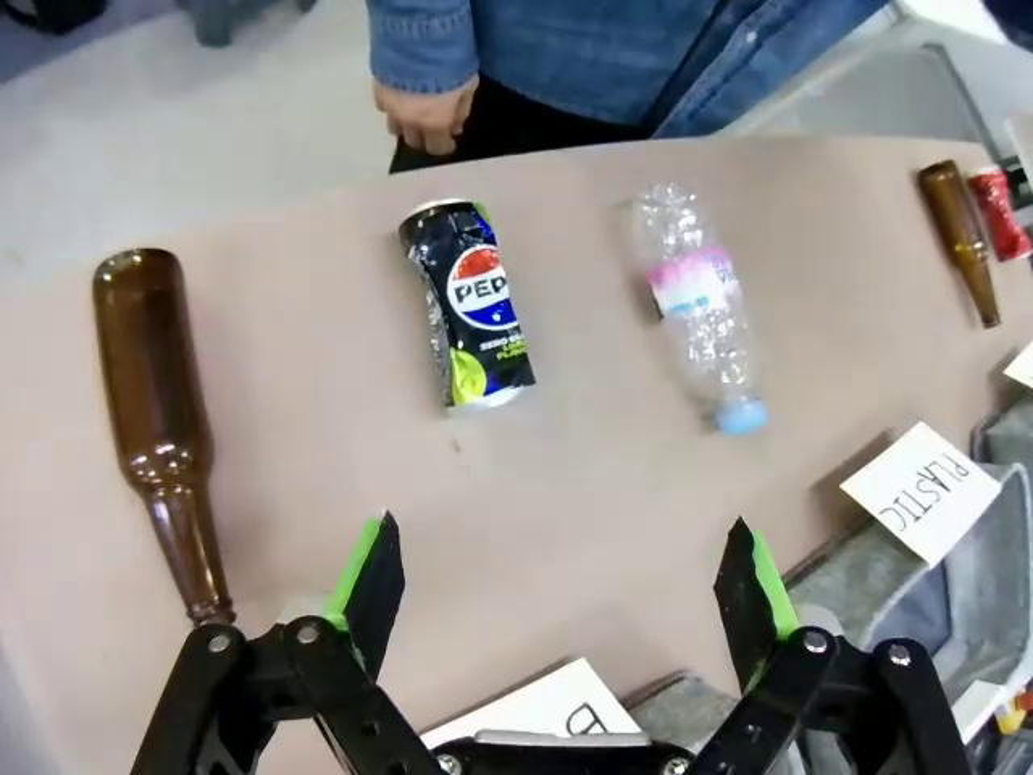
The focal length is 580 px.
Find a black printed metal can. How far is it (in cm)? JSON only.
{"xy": [449, 242], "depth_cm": 31.7}
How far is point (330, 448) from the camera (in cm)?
32.1
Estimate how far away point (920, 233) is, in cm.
55.6
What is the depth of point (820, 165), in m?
0.504
